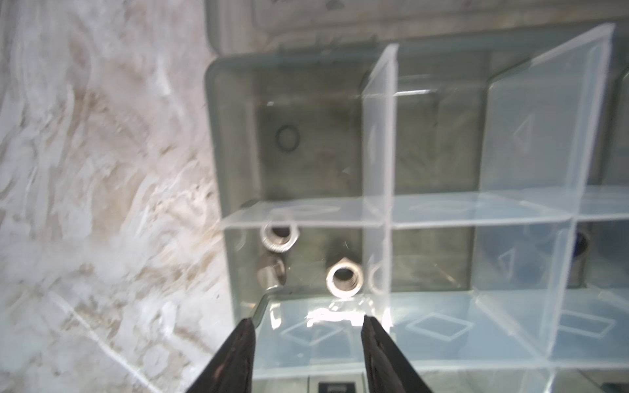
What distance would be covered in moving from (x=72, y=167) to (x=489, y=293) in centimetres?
28.9

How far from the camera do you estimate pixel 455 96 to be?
0.433 ft

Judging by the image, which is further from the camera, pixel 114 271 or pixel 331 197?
pixel 114 271

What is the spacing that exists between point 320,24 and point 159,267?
190mm

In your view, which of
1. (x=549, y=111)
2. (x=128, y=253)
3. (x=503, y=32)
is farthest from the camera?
(x=128, y=253)

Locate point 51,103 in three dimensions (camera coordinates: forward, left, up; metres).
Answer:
(0.148, 0.174, 0.065)

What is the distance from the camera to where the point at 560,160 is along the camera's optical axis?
0.091 m

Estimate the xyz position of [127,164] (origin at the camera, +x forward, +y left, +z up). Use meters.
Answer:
(0.153, 0.127, 0.028)

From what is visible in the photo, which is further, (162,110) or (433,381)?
(433,381)

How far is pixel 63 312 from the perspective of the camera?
18.0cm

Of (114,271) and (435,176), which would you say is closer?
(435,176)

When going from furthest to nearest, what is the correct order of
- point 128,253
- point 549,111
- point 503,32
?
1. point 128,253
2. point 503,32
3. point 549,111

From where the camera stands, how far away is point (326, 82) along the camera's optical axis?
135 millimetres

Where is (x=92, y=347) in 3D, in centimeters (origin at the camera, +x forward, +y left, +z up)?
(18.5, 18.4, -11.0)

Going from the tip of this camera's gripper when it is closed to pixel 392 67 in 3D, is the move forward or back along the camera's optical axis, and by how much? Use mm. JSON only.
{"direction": "back", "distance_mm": 17}

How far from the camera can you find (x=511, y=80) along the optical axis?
0.374 ft

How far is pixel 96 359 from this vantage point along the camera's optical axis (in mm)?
187

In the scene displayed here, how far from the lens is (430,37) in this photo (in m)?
0.127

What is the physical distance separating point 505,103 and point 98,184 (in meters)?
0.262

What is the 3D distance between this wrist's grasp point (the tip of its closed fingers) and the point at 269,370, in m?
0.034

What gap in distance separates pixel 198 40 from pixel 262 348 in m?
0.175

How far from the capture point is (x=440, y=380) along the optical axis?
0.169m

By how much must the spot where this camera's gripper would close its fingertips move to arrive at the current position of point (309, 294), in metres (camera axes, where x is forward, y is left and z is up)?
(0.068, 0.000, -0.009)

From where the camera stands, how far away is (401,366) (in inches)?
2.58

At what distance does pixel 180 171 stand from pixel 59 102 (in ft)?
0.293

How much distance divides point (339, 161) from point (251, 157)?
0.193 feet

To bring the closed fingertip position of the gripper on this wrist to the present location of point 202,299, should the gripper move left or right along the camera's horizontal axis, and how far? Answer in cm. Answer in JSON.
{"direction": "left", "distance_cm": 8.2}
